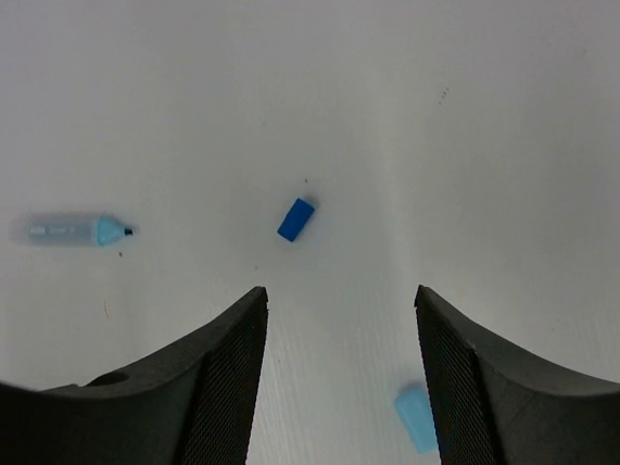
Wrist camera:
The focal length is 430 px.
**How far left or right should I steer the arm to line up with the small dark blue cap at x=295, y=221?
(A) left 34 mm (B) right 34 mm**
A

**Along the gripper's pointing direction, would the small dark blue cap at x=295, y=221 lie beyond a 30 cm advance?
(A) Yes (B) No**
B

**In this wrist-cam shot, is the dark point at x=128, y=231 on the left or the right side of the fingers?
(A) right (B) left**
B

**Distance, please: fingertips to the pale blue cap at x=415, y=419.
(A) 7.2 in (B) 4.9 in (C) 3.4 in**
A

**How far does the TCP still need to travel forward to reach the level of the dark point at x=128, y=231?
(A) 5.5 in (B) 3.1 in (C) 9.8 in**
A

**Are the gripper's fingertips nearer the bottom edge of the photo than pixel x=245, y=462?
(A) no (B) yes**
A

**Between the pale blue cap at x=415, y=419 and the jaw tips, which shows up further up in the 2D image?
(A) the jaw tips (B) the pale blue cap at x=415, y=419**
A

